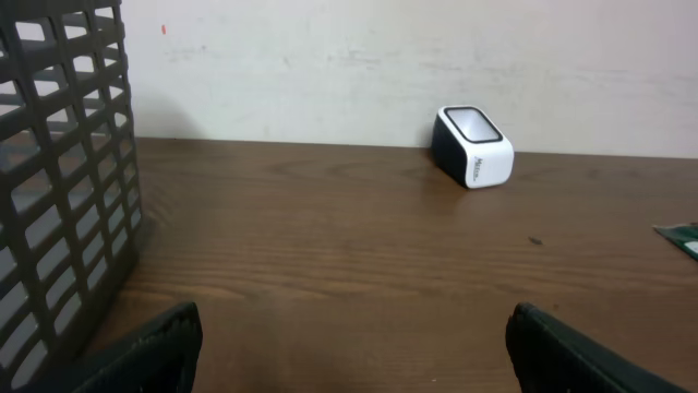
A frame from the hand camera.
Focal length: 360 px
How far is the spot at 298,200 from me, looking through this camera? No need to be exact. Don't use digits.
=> Forty-six centimetres.
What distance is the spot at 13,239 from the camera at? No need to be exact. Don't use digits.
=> Sixteen centimetres.
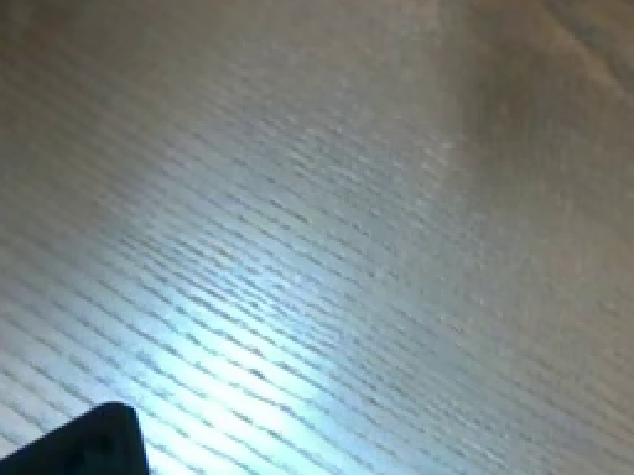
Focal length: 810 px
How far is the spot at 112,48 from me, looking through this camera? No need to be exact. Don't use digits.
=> Twenty-five centimetres.
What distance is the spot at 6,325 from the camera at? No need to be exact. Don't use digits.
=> Twenty-seven centimetres.
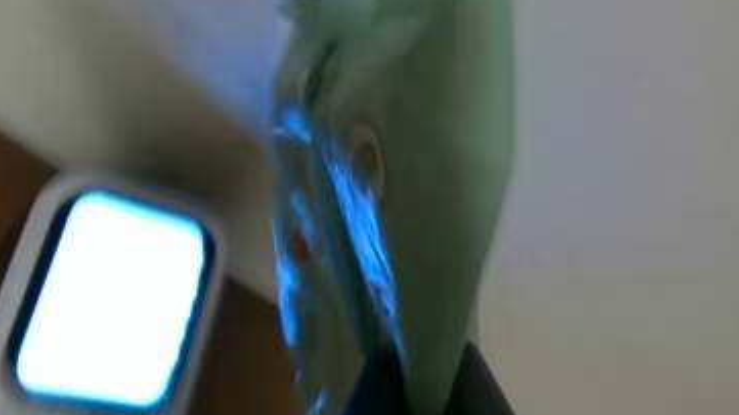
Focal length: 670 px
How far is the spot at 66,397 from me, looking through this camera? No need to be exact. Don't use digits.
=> Twenty-seven centimetres.
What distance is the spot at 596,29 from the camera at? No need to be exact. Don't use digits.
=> Twenty-nine centimetres.
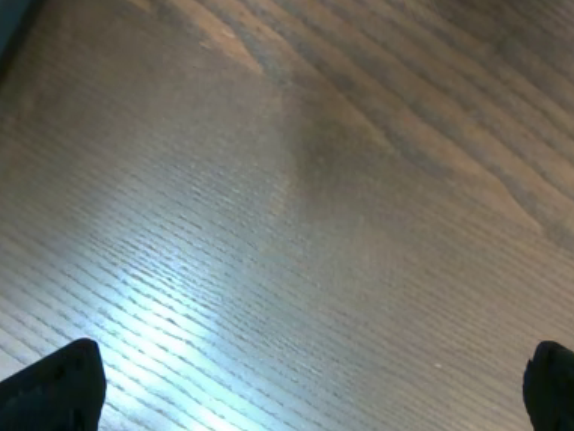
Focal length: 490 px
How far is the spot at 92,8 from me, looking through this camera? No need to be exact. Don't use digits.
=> Twenty-three centimetres.
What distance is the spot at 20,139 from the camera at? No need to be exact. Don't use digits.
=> Twenty-four centimetres.
